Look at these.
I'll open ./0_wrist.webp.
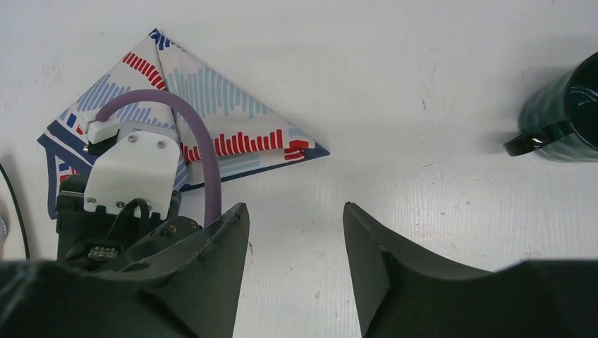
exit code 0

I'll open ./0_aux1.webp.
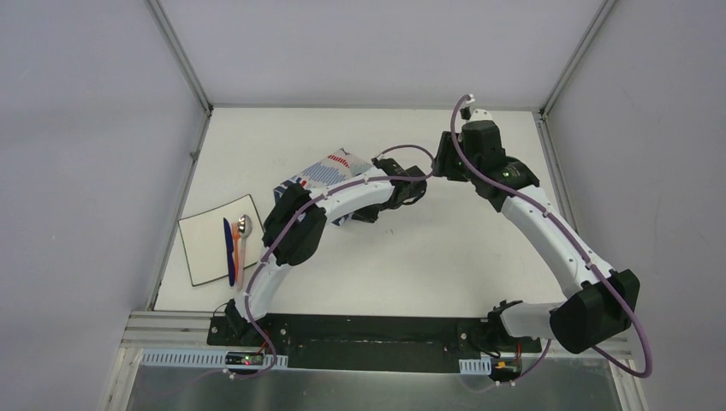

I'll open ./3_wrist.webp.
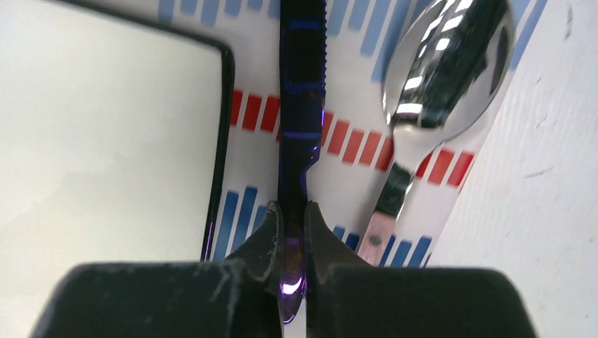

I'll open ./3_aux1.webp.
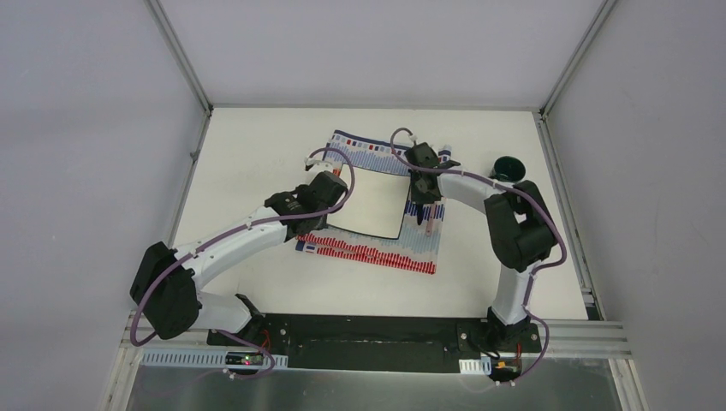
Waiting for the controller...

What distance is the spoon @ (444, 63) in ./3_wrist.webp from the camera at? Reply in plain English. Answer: Roughly 0.106 meters.
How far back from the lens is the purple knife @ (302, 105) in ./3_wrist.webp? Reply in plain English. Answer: Maybe 0.129 meters.
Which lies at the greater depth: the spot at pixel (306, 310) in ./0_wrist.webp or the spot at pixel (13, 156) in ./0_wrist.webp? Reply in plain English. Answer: The spot at pixel (13, 156) in ./0_wrist.webp, by depth.
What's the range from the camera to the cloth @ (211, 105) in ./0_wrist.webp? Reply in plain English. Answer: The cloth @ (211, 105) in ./0_wrist.webp sits about 0.370 meters away.
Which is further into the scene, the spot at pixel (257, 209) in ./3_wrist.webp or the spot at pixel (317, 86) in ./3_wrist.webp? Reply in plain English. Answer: Probably the spot at pixel (257, 209) in ./3_wrist.webp.
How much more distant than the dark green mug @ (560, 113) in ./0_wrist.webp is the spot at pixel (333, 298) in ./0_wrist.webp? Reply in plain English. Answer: That's about 0.106 meters.
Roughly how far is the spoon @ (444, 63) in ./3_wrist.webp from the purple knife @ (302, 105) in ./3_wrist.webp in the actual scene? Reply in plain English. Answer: Just about 0.056 meters.
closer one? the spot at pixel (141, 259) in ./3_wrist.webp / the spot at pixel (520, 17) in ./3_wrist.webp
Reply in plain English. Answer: The spot at pixel (520, 17) in ./3_wrist.webp is the nearer one.
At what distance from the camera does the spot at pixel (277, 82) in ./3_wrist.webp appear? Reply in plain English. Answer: Approximately 0.132 meters.
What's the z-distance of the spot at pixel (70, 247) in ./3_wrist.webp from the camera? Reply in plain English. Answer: The depth is 0.155 meters.
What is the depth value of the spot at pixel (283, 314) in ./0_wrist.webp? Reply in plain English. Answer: Approximately 0.358 meters.
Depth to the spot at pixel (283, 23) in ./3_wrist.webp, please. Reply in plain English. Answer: It's roughly 0.121 meters from the lens.
